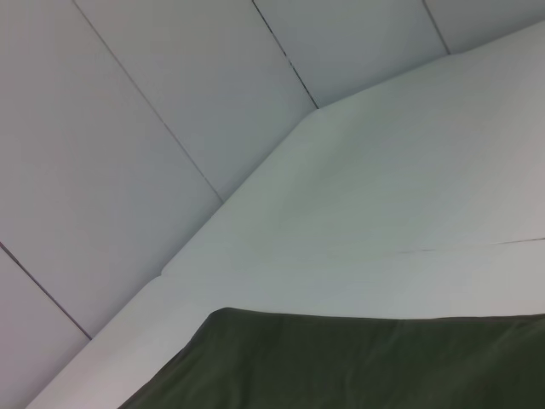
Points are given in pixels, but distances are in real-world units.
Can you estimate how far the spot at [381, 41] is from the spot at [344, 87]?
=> 16.3 centimeters.
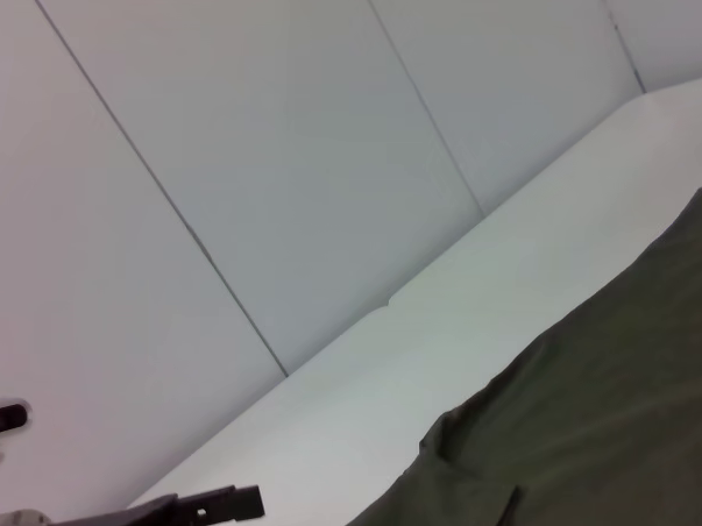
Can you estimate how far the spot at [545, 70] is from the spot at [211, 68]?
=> 53.0 centimeters.
